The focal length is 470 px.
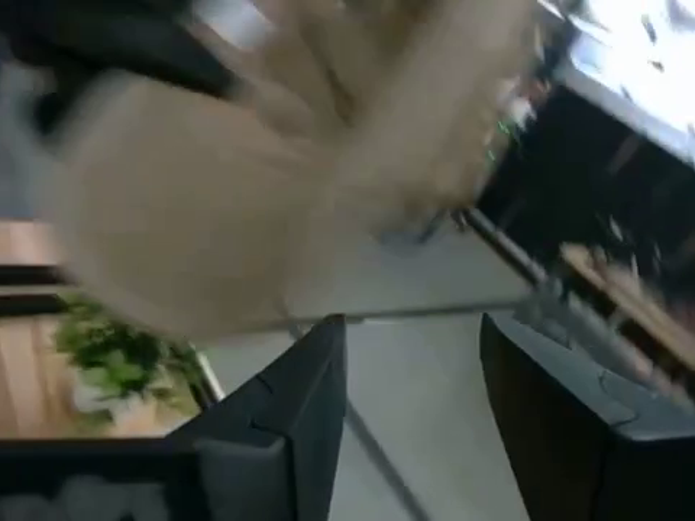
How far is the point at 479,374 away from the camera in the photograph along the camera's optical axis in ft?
8.832

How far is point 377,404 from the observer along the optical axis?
207.6 cm

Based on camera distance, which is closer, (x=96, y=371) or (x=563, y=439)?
(x=563, y=439)

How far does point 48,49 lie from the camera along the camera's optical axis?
8.23 inches

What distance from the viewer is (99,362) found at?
455 mm

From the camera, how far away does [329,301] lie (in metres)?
2.475

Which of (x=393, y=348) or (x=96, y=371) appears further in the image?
(x=393, y=348)

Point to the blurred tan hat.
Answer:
(252, 190)

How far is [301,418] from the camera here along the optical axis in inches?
2.57

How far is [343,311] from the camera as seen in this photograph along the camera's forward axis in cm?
245.2

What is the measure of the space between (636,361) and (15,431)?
9.345ft

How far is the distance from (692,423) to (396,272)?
3059mm

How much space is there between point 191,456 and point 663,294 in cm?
337.4

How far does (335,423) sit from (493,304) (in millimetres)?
3620

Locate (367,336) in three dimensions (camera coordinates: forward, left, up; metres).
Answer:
(2.418, -0.106, -0.390)

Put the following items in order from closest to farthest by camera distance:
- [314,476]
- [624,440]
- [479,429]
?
1. [624,440]
2. [314,476]
3. [479,429]

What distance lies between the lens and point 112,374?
1.486 ft

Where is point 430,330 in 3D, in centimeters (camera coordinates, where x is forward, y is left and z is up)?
(276.9, -50.0, -41.7)
